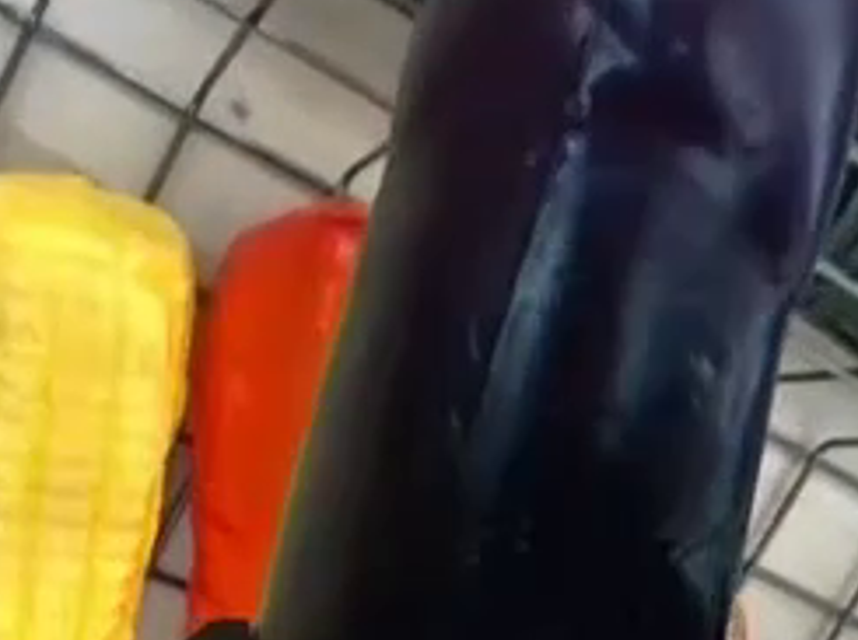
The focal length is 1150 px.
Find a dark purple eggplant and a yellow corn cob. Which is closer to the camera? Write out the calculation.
Dark purple eggplant: at (635, 64), depth ~ 8.0 cm
Yellow corn cob: at (61, 292), depth ~ 16.0 cm
Depths: 8.0 < 16.0
Closer to the camera: dark purple eggplant
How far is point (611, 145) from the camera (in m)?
0.080
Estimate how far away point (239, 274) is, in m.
0.177
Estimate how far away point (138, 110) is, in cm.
19.3
